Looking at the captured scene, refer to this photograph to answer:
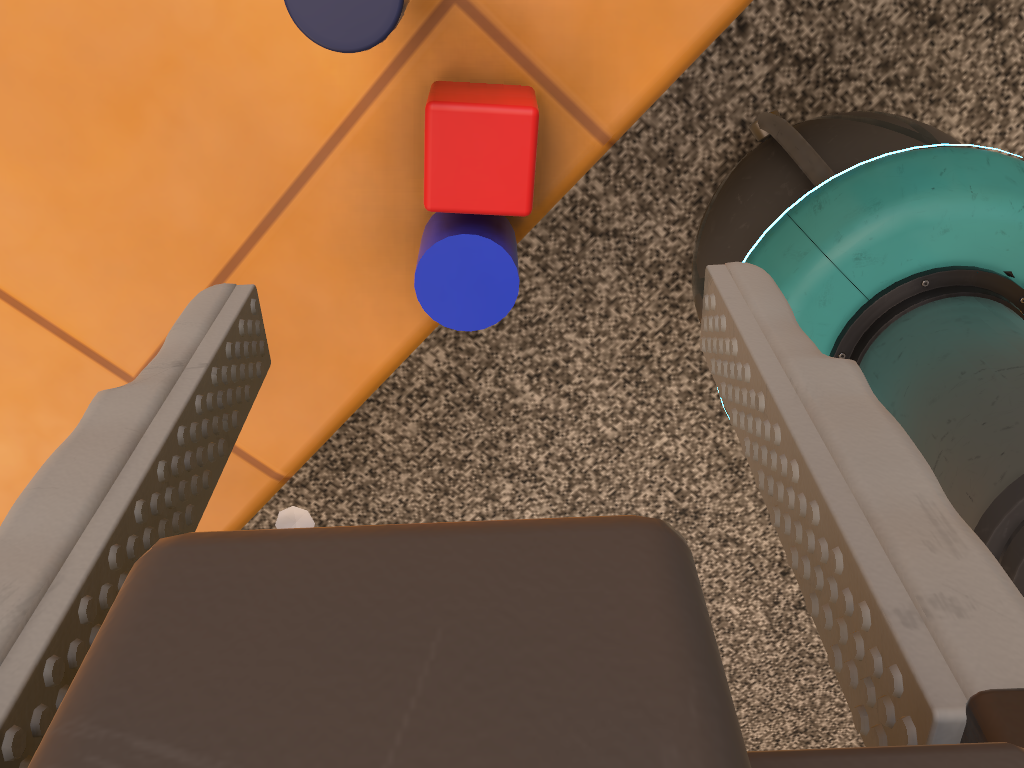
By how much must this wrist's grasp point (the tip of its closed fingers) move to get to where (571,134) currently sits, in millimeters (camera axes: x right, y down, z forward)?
(29, -86, 189)

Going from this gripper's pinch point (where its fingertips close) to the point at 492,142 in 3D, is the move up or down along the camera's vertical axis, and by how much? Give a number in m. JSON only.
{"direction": "up", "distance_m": 0.072}

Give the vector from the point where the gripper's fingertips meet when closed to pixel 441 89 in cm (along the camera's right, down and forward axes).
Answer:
(-2.0, -9.4, 16.1)

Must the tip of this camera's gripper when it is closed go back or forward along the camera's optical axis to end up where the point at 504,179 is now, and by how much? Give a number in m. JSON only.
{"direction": "forward", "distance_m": 0.156}

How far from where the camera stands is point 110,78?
34.3cm

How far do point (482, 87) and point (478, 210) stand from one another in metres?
0.048

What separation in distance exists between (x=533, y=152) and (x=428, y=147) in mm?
37

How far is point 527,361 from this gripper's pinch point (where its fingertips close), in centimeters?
108.8

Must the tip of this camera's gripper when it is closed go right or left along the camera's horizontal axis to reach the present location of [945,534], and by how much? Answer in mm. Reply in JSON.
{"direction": "right", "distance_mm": 51}

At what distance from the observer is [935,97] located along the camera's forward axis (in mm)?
1090

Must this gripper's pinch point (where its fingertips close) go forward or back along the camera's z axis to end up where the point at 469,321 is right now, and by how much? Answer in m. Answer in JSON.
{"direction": "forward", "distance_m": 0.184}

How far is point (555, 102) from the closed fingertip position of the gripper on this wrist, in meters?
0.207

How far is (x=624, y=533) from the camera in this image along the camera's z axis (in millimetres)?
49

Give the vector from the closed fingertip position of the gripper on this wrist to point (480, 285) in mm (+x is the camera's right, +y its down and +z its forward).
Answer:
(-7, -25, 176)

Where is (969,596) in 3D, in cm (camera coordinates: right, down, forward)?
(4.4, 2.1, 8.8)

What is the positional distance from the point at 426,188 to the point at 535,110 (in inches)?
1.87

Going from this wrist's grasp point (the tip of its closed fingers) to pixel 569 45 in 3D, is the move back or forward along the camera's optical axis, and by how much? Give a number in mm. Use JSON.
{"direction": "forward", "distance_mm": 172}

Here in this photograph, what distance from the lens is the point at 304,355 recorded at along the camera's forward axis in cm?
40.2

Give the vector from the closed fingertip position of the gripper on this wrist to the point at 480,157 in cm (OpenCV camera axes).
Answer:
(-0.6, -6.7, 15.2)

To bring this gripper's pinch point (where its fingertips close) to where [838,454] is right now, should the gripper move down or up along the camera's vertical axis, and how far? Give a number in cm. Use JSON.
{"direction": "down", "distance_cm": 2.1}
